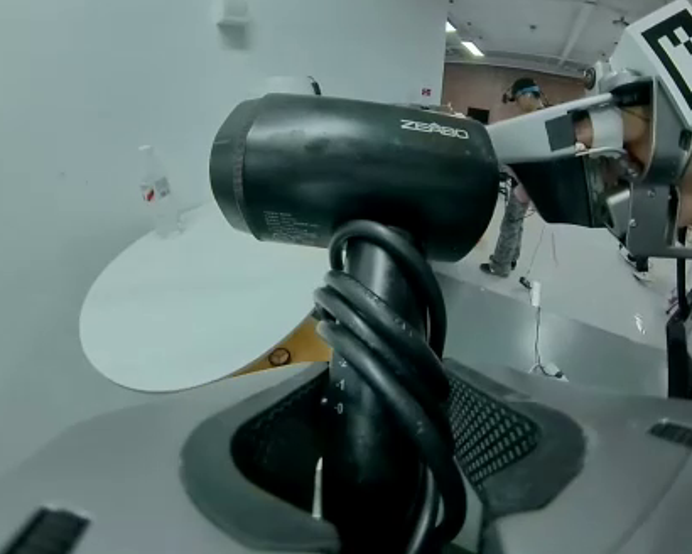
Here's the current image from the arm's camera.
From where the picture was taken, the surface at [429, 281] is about 103 millimetres away.
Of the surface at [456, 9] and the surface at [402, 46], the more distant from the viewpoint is the surface at [456, 9].
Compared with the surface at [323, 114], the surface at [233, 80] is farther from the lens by 517 millimetres.
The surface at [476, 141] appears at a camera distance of 97 millimetres.
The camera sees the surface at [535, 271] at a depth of 1885 millimetres.
